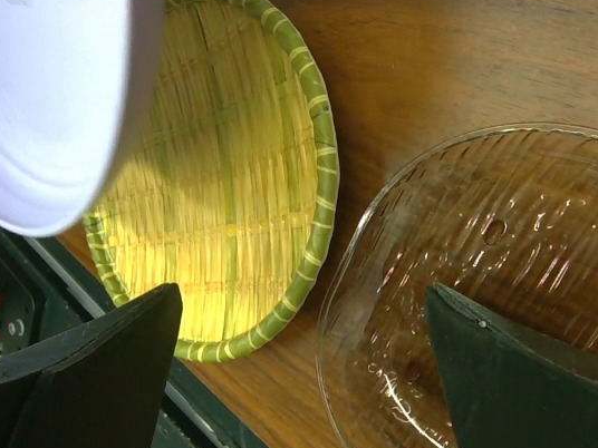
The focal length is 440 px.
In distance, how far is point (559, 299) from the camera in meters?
0.138

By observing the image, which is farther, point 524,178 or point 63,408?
point 524,178

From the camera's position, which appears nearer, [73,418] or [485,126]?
[73,418]

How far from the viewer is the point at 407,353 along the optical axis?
0.552 feet

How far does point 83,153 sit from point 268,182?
0.237ft

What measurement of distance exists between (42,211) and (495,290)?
16.5cm

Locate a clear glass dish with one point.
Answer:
[495,245]

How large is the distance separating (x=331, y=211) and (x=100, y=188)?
3.06 inches

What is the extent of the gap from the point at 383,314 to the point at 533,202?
68mm

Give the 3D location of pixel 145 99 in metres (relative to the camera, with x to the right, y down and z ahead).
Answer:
(-0.043, -0.035, 0.124)

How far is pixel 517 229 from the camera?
14.4 centimetres

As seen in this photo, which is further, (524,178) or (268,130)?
(268,130)

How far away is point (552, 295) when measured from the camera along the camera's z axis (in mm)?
139

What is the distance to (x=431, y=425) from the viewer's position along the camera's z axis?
0.163m

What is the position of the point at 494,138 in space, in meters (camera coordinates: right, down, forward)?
(0.066, -0.029, 0.148)

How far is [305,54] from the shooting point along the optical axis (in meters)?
0.163

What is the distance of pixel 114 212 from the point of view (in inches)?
10.01

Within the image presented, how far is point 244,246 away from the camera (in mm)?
201
